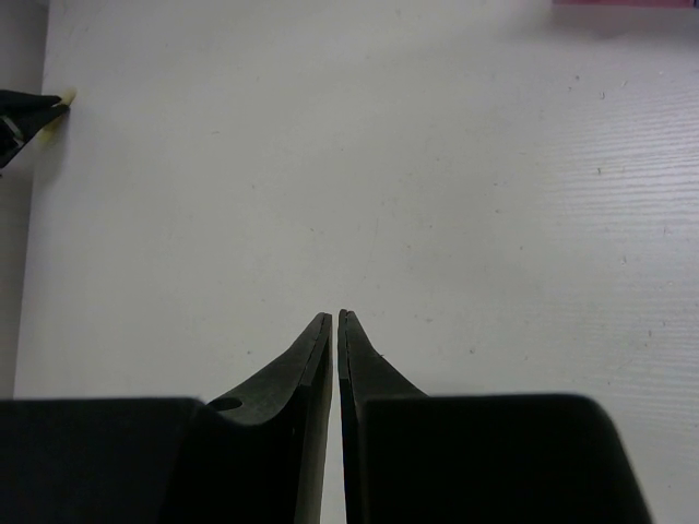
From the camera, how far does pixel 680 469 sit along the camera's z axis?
0.705ft

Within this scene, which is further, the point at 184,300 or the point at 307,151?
the point at 184,300

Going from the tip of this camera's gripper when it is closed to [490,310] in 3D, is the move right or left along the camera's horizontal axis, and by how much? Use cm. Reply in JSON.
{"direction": "right", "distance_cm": 9.3}

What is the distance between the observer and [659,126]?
0.757 feet

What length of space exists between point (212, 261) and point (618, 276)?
0.328 m

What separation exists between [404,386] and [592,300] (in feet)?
0.660

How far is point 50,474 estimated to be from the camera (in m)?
0.030

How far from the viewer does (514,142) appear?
0.270m

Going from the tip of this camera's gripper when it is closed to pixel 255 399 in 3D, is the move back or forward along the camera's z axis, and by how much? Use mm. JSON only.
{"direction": "back", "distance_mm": 73}

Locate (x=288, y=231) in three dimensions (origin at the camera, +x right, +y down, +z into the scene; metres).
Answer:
(-0.052, -0.028, 0.362)

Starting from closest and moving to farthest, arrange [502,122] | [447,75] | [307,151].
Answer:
1. [502,122]
2. [447,75]
3. [307,151]

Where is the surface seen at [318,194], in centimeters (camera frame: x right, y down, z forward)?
(-2.7, -5.7, 34.9)

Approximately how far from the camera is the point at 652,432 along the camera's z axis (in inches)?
8.74

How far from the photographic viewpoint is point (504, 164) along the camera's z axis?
0.895 feet

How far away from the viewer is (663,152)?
0.751 feet

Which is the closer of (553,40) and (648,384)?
(648,384)

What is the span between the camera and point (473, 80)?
288 mm

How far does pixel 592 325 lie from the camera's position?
0.240m

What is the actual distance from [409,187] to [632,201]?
136 mm

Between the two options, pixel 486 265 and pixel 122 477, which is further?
pixel 486 265

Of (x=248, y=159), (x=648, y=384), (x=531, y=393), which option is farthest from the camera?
(x=248, y=159)

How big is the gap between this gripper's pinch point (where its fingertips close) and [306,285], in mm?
201

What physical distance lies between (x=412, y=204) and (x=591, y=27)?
0.487ft

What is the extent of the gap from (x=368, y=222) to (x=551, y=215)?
0.410 ft

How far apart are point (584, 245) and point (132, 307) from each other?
1.446 feet

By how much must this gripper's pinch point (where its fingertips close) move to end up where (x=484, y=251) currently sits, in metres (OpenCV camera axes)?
(0.090, -0.028, 0.126)

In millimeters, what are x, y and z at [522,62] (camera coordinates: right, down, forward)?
(109, -129, 272)
